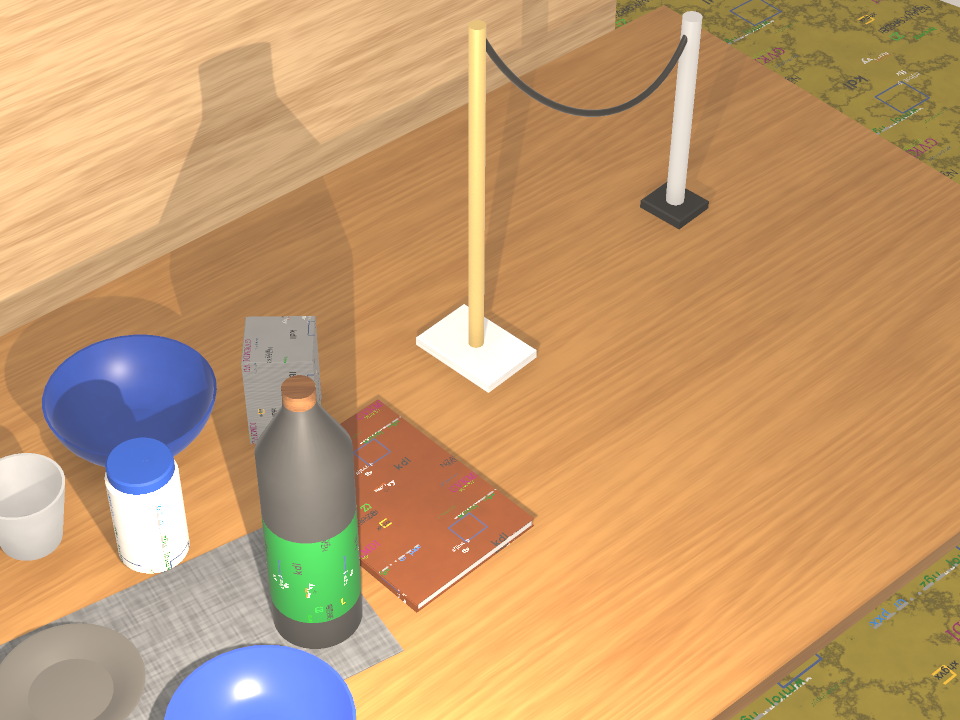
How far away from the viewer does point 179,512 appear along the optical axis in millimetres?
1870

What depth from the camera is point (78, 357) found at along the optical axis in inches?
80.59

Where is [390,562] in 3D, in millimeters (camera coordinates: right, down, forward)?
(-89, 202, 1903)

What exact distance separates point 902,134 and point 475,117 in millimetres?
1900

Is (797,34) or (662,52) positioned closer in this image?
(662,52)

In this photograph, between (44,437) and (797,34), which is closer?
(44,437)

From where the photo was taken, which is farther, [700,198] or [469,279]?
[700,198]

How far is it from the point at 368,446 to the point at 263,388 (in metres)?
0.130

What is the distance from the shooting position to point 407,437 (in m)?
2.029

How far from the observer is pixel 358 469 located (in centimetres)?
199.5

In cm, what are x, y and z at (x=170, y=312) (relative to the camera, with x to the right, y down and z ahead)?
(-35.5, -5.5, 218.7)

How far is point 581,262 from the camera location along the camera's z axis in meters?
2.254

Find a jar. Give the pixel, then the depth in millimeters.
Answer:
(146,505), 1829 millimeters

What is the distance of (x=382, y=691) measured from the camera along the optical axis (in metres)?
1.803

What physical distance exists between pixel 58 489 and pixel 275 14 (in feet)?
2.302

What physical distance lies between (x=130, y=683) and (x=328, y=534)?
0.813ft

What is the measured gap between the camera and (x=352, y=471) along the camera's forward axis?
1.718 meters

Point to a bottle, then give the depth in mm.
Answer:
(309, 520), 1709 mm

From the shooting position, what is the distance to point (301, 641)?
1.832m
